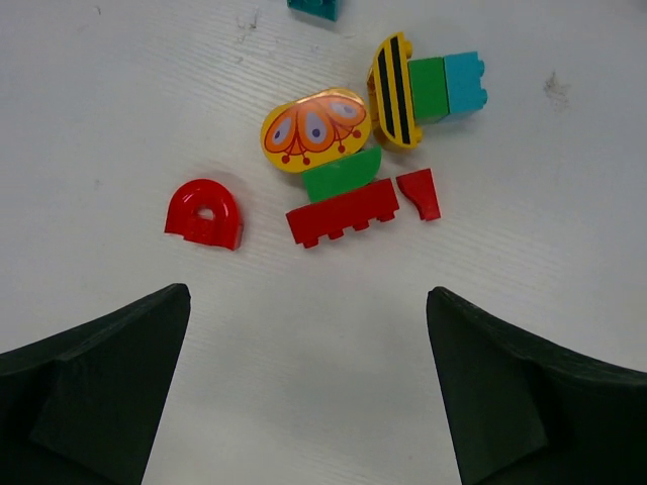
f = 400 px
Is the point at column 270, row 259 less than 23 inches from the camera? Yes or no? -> yes
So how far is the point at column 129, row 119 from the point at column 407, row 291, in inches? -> Just about 8.3 inches.
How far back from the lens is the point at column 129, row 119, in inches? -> Its depth is about 9.8 inches.
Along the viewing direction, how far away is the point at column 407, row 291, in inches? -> It's about 10.4 inches away.
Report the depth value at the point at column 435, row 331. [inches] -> The depth is 5.4 inches.
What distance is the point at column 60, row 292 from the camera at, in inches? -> The camera is 10.4 inches from the point at column 60, row 292.
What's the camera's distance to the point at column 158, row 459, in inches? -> I'd say 11.0 inches.
